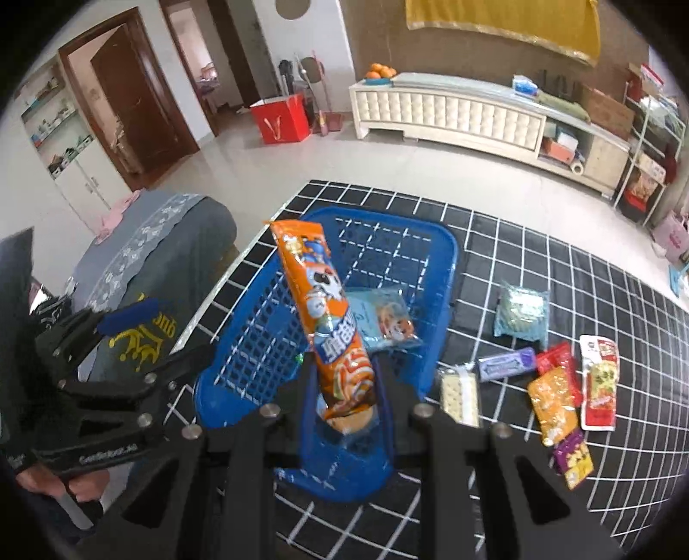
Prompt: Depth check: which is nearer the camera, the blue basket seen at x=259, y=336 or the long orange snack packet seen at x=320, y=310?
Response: long orange snack packet

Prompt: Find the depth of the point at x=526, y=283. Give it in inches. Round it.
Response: 13

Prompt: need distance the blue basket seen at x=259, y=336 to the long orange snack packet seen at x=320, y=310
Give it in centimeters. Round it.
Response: 17

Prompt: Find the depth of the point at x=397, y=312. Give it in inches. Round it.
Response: 12

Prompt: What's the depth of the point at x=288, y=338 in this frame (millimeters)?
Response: 309

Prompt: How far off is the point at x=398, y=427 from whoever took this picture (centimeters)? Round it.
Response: 7

